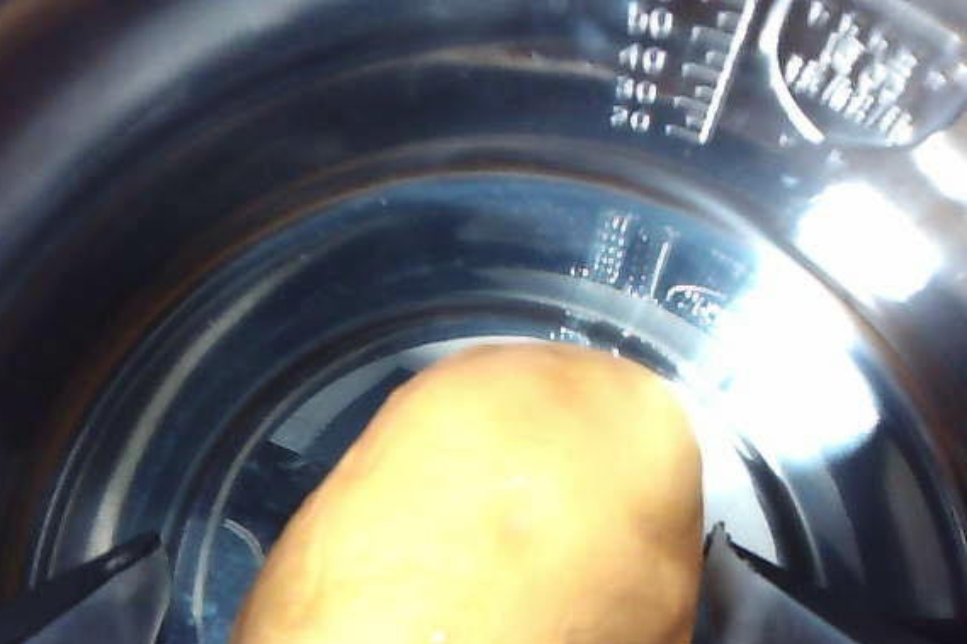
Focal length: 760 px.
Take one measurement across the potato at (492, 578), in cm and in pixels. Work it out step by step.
Physical span ~ 6.3 cm
Edge pixels: (259, 578), (701, 578)
Span in the image = 701 - 259 = 442 px
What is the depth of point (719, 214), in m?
0.133
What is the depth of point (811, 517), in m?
0.146
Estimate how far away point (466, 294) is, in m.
0.166
